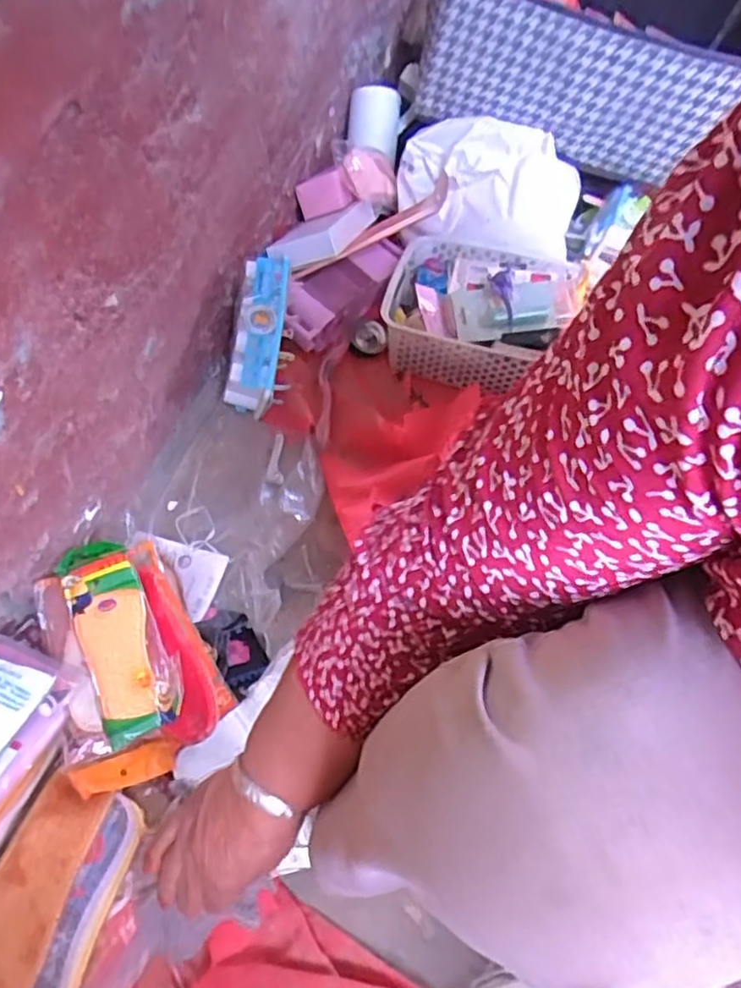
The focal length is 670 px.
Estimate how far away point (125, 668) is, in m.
0.617
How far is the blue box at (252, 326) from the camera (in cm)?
84.1
